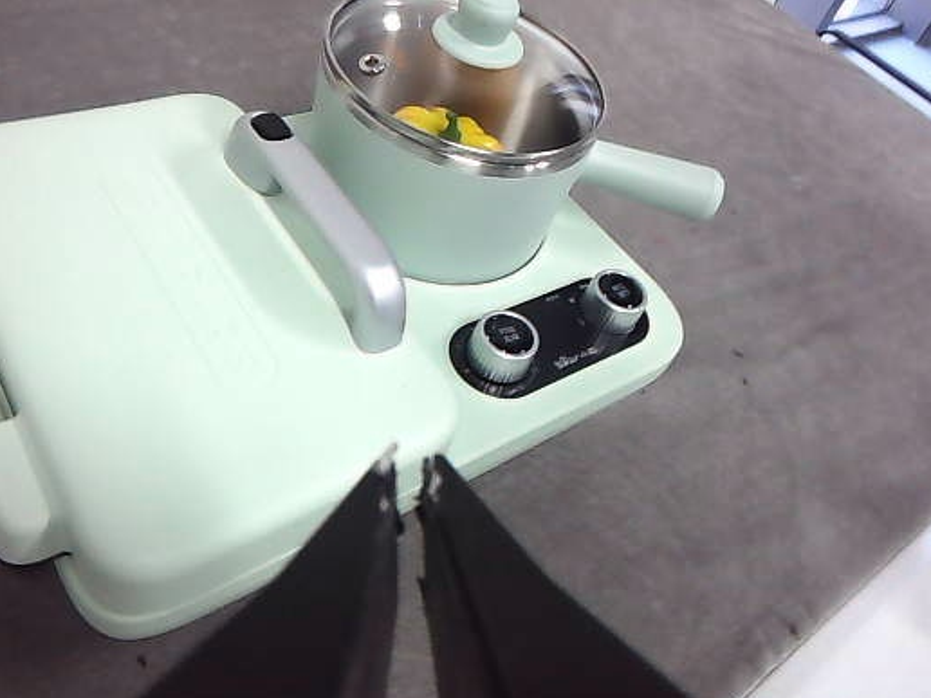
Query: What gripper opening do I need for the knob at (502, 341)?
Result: 3.2cm
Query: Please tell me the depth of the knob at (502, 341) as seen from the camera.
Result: 41.3cm
